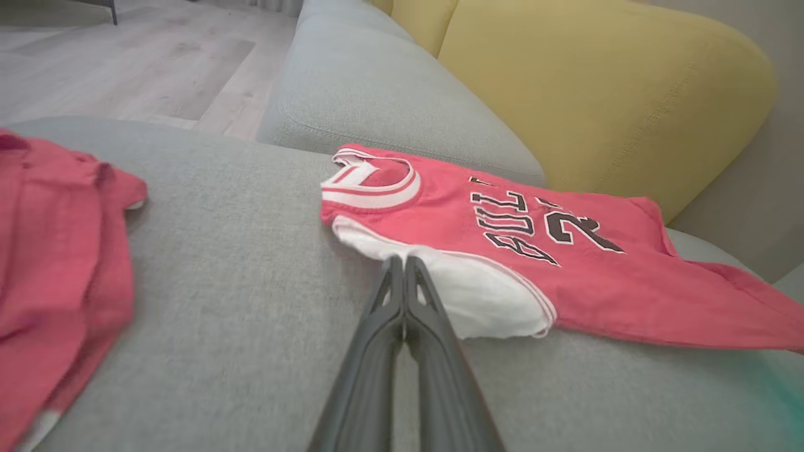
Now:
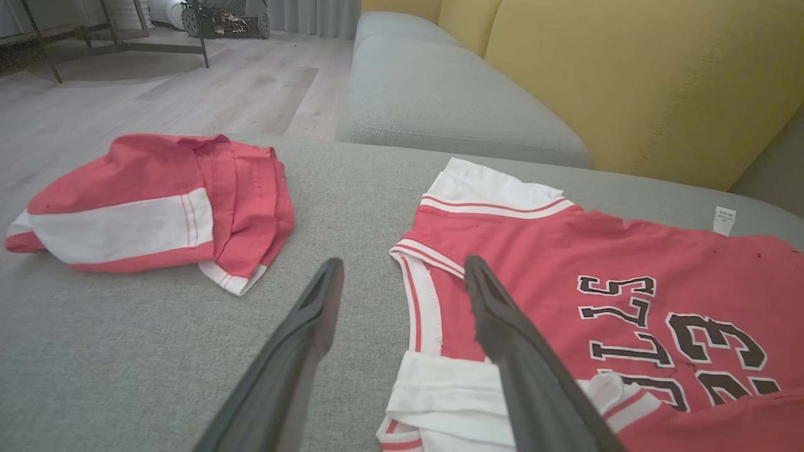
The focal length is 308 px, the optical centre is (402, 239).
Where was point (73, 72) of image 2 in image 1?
out of view
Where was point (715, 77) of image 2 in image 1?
[678, 113]
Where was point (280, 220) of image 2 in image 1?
[100, 308]
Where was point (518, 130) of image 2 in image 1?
[477, 145]
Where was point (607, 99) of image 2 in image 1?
[565, 121]
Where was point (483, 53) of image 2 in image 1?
[436, 53]
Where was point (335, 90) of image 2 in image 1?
[272, 70]
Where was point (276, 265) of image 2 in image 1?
[82, 406]
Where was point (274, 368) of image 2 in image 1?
on the gripper
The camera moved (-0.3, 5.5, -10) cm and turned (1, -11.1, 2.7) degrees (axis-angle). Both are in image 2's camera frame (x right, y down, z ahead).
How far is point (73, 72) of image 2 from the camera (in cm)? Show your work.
Match in image 1: out of view, so can't triangulate
Depth ≈ 151.6 cm
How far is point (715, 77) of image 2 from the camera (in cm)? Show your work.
Match in image 1: (678, 113)
Lens distortion: too large to triangulate
Depth ≈ 50.8 cm
